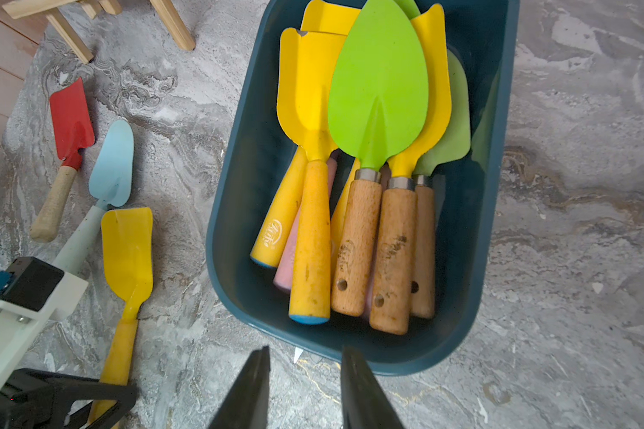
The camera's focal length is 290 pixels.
Would the pale blue trowel at 109,179 be cut away before the middle if you cropped the photo bit by bit from its right side?
no
Would an arrow drawn from the gripper pointing toward the pale blue trowel at 109,179 aim to the left or right?
left
